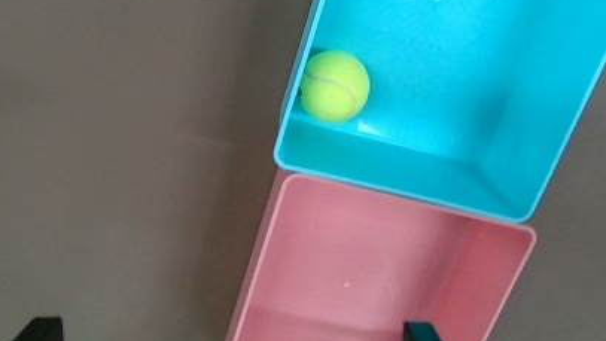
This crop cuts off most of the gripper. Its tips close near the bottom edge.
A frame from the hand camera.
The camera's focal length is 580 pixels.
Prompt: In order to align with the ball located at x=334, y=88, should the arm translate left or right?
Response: right

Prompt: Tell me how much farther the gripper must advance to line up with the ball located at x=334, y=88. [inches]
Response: 13.7 in

